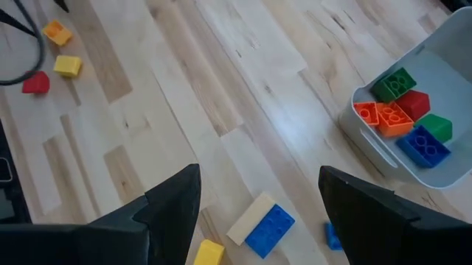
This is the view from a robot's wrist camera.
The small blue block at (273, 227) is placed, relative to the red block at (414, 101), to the left in this shot.
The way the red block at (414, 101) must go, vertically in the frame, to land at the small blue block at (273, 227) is down.
